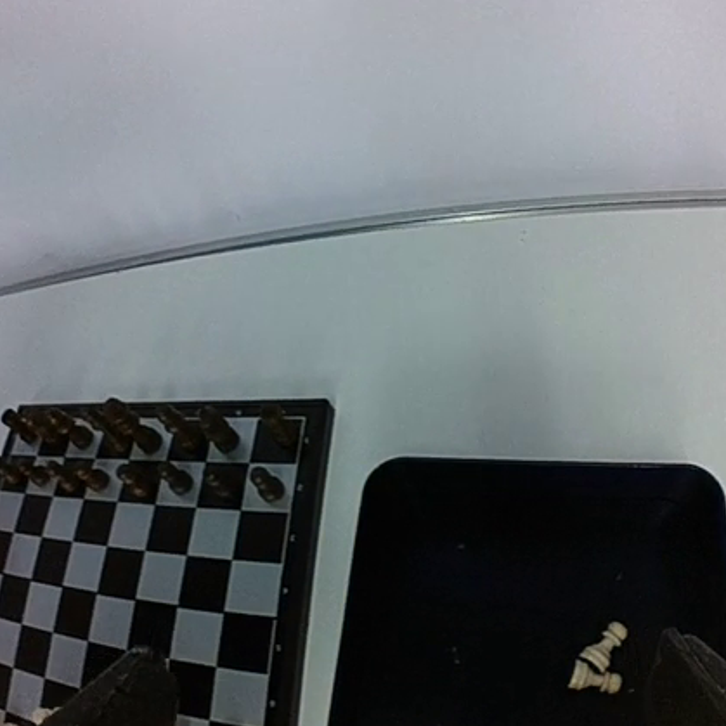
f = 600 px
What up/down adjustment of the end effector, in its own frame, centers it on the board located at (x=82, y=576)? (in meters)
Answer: 0.175 down
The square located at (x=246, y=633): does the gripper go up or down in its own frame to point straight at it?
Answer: down
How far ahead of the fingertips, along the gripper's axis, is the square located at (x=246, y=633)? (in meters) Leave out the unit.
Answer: 0.151
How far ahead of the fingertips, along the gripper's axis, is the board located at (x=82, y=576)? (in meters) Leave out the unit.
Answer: 0.186
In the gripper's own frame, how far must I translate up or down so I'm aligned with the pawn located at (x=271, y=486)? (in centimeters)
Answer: 11.7 down
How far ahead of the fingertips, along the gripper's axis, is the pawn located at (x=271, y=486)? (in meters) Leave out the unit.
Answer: 0.217
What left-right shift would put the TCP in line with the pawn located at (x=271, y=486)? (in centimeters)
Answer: 8.0 left
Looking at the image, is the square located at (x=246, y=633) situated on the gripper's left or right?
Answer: left
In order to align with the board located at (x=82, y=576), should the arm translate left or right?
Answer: left
